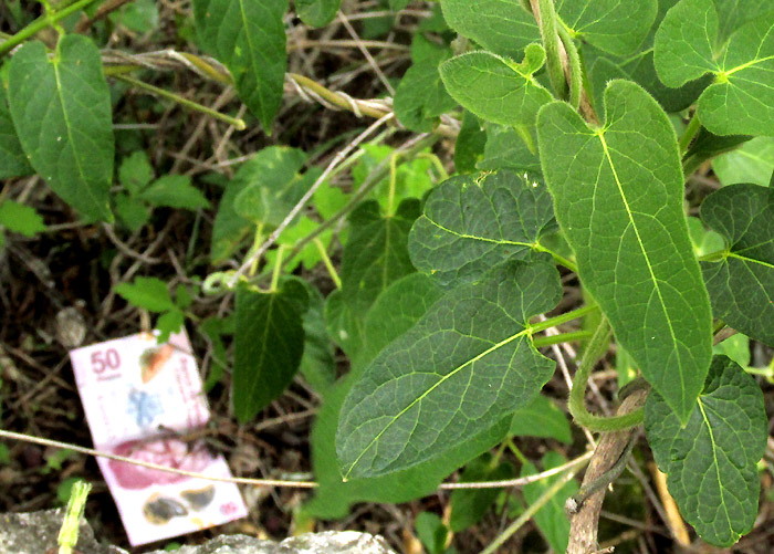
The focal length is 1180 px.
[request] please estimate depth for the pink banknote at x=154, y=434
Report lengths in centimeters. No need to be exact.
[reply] About 69cm.
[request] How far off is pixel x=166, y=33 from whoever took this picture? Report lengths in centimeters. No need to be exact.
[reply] About 73cm.
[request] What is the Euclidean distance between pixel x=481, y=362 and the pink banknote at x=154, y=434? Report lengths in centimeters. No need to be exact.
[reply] About 37cm.
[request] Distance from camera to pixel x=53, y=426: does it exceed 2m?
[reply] No.
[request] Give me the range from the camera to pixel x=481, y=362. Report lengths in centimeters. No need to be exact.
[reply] About 37cm.
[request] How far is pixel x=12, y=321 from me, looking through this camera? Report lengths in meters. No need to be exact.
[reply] About 0.71m.
